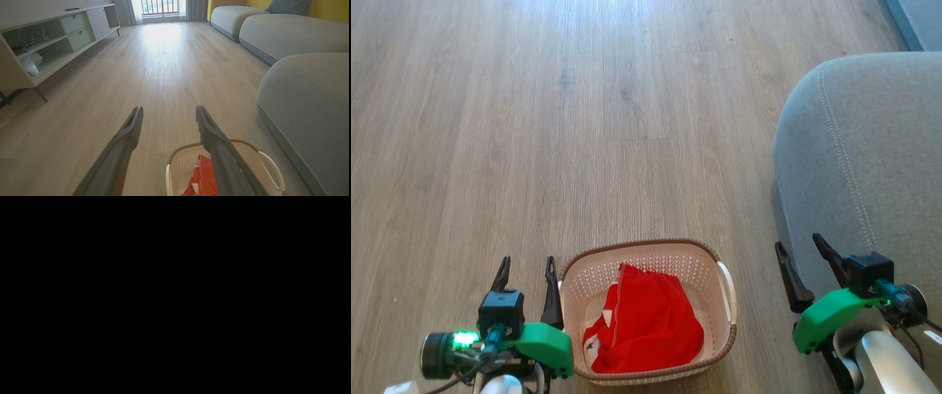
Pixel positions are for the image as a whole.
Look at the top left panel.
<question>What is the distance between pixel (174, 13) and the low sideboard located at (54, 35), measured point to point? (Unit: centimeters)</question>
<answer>approx. 264.4 cm</answer>
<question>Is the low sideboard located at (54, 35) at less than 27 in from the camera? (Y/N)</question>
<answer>N</answer>
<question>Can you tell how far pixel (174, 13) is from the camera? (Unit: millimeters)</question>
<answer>approx. 3062 mm</answer>
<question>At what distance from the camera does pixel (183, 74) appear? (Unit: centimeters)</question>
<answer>approx. 111.5 cm</answer>
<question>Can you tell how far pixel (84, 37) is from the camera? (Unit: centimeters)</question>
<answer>approx. 130.8 cm</answer>
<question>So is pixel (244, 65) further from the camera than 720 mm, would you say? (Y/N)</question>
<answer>Y</answer>
